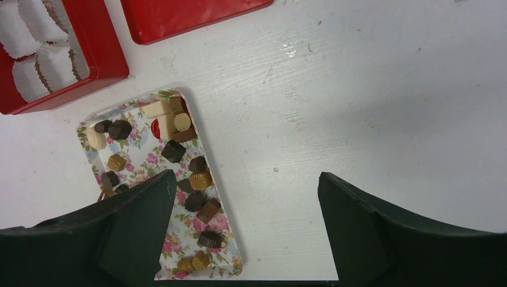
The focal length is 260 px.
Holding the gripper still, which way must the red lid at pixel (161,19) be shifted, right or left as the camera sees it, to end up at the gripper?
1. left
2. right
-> 2.
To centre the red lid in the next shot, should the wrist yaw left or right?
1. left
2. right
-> 1.
